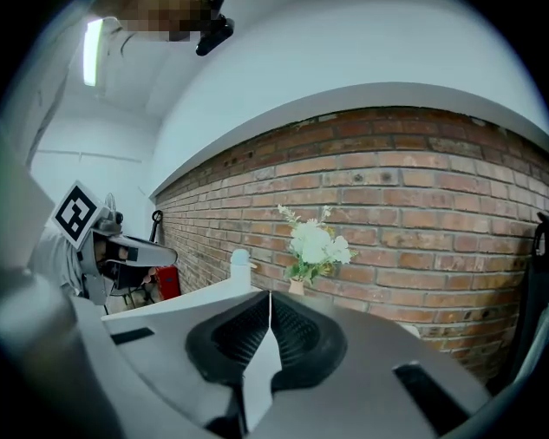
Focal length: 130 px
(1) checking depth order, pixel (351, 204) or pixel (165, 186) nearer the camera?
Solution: Pixel (351, 204)
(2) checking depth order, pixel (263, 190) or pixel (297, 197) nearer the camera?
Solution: Pixel (297, 197)
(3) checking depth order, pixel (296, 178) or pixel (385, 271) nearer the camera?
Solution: Pixel (385, 271)
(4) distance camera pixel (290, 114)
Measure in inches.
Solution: 14.9 inches
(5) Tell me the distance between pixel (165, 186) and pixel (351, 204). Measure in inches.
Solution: 70.0 inches
